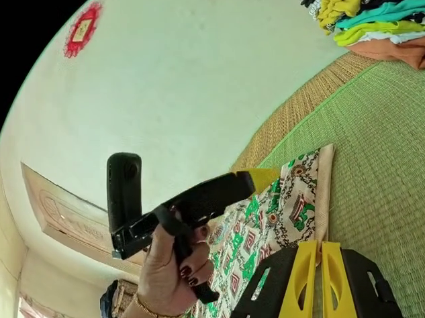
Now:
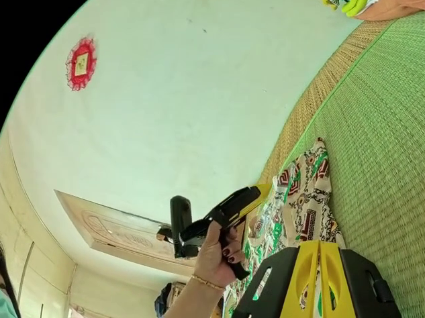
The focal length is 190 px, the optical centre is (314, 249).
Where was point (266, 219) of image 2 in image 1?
[226, 226]
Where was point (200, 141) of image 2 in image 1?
[169, 138]
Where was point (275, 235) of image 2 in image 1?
[236, 245]
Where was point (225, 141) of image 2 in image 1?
[193, 141]
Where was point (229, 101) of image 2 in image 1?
[206, 103]
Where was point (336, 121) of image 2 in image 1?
[306, 149]
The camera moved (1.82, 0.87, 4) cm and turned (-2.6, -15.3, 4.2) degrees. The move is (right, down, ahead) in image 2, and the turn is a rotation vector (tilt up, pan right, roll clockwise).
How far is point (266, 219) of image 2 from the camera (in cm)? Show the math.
In image 1: (226, 226)
Lens distortion: too large to triangulate
Depth ≈ 47.4 cm
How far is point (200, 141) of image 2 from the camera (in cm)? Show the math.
In image 1: (169, 138)
Lens distortion: too large to triangulate
Depth ≈ 63.9 cm
